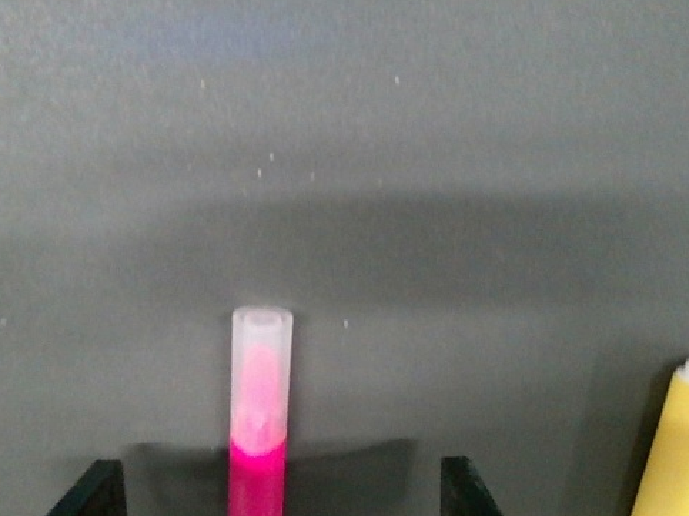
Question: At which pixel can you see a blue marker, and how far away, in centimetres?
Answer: I can't see the blue marker here.

